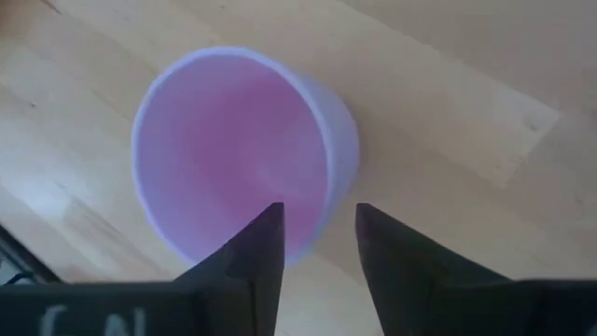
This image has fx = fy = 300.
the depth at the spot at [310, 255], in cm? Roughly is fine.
Approximately 21 centimeters

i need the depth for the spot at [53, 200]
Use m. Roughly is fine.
Approximately 0.29 meters

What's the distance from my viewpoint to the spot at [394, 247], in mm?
Approximately 76 millimeters

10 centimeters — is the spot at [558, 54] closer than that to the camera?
No

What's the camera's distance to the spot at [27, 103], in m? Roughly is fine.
Approximately 0.28 meters

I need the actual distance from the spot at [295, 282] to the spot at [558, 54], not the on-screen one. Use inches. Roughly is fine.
Approximately 8 inches

